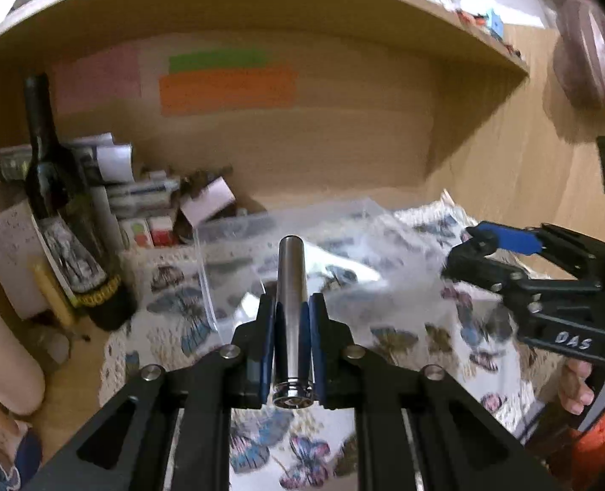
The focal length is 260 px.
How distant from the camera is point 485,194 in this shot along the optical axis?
38.9 cm

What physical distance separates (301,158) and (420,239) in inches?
9.82

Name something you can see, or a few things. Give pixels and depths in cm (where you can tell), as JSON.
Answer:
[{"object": "dark wine bottle", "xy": [60, 217]}, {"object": "metal cylinder", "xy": [292, 302], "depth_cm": 11.3}]

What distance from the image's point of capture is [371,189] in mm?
508

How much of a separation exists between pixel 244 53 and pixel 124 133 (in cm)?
20.9

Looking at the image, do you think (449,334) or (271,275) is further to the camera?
(271,275)

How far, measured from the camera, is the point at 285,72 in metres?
0.328

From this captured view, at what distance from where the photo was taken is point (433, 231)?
1.484 feet

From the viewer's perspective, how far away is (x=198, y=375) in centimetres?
6.5

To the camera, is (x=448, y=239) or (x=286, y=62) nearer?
(x=286, y=62)

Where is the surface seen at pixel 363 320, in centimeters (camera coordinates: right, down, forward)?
(7.0, 8.5, 28.4)

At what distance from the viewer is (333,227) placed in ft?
1.333

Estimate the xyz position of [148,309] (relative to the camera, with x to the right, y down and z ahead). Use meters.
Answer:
(-0.177, 0.076, 0.257)

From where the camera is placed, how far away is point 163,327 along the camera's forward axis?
0.808ft

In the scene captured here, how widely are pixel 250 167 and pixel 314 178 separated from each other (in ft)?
0.382

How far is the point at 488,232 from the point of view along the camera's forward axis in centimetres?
16.1

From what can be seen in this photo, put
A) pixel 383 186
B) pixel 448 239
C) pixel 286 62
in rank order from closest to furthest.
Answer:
1. pixel 286 62
2. pixel 448 239
3. pixel 383 186

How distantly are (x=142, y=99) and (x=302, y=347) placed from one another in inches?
14.74
